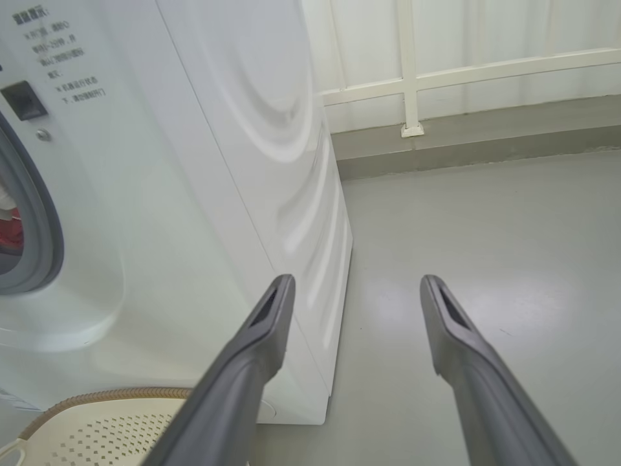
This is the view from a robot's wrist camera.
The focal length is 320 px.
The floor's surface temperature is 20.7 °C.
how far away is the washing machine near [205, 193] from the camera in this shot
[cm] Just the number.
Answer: 23.9
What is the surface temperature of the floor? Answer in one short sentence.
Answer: The floor's surface temperature is 20.7 °C.
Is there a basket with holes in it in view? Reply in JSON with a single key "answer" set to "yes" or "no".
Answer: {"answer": "yes"}
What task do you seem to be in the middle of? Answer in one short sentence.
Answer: I seem to be doing laundry, though my gripper isn't holding anything yet.
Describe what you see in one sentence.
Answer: A white front-loading washing machine stands on a smooth grey floor beside a white railing, with part of a cream basket at the lower left and two grey gripper fingers in the foreground.
